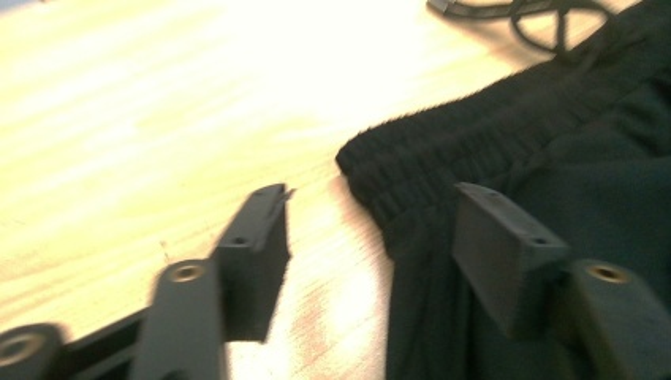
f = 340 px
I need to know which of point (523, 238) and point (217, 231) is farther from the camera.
Point (217, 231)
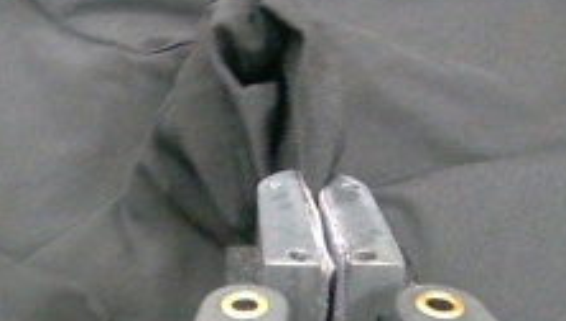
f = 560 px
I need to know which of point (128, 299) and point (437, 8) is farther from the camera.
Point (437, 8)
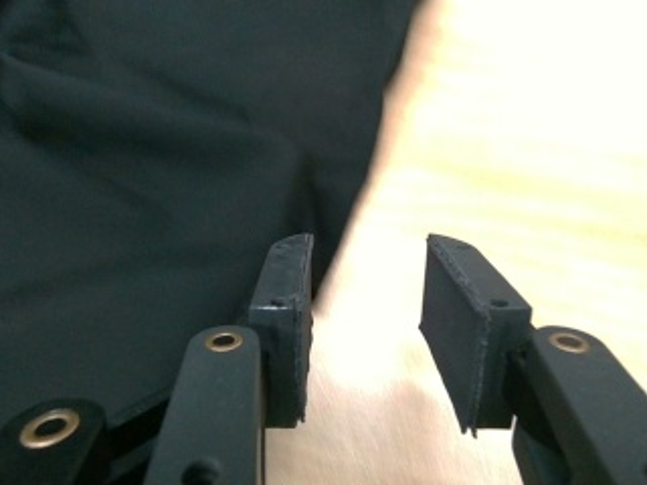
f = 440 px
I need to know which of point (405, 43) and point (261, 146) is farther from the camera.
Point (405, 43)
